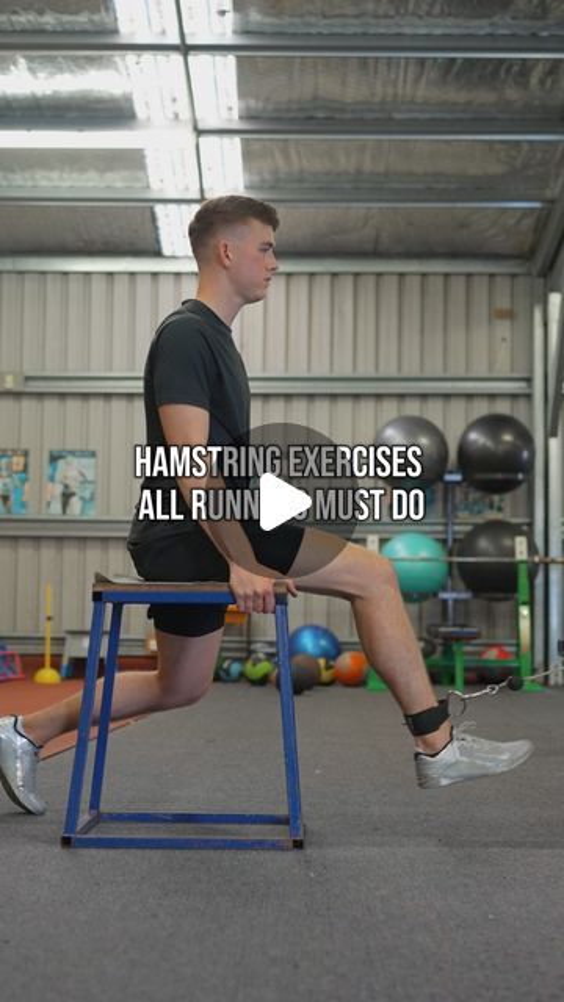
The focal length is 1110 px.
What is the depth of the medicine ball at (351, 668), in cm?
812.5
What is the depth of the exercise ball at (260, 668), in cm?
814.8
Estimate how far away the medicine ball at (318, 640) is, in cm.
835.2
